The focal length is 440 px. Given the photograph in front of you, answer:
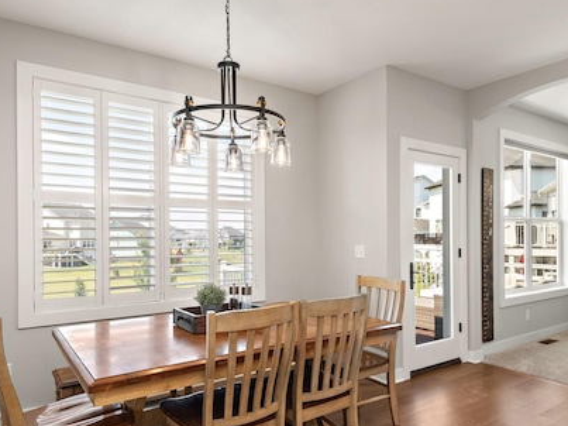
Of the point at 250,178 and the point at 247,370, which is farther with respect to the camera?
the point at 250,178

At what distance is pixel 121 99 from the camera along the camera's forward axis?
3.49 metres

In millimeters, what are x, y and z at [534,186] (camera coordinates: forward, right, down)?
(5874, 3341, -335)

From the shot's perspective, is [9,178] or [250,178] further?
[250,178]

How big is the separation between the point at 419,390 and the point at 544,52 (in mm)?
3007

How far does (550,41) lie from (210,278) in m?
3.37

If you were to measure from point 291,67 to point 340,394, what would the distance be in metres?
2.82

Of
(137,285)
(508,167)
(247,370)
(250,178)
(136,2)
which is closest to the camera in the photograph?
(247,370)

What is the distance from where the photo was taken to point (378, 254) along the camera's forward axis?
394 cm

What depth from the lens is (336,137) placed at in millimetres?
4475

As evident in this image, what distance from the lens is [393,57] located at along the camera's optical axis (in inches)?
149

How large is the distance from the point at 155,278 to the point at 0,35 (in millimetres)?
2042

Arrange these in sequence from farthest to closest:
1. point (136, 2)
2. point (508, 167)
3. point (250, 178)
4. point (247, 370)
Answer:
1. point (508, 167)
2. point (250, 178)
3. point (136, 2)
4. point (247, 370)

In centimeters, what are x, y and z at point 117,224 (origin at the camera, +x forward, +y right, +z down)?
(341, -131, 10)

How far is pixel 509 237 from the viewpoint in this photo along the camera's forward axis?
5.54 m

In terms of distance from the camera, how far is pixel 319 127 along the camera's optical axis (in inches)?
185

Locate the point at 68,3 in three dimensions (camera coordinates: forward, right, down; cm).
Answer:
(287, -140, -135)

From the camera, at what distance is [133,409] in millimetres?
2025

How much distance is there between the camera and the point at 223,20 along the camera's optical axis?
3.10 m

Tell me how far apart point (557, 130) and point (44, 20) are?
6.09 meters

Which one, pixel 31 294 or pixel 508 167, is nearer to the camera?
pixel 31 294

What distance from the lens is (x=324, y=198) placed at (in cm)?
456

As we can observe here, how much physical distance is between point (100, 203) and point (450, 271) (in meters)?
3.34
